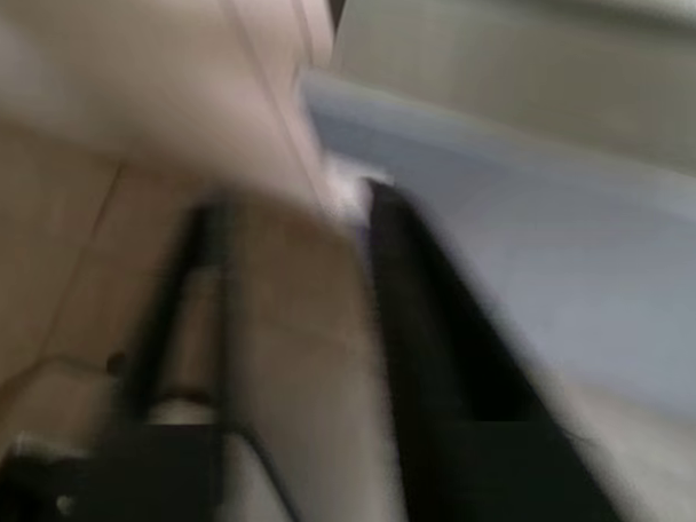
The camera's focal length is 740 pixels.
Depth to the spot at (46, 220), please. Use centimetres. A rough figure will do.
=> 115 cm
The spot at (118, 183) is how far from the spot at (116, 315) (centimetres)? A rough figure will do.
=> 21 cm
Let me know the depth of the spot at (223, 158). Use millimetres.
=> 830 mm
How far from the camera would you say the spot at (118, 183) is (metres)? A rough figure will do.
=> 1.13 m
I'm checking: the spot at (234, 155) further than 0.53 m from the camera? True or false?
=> true
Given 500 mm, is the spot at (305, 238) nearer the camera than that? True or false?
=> false
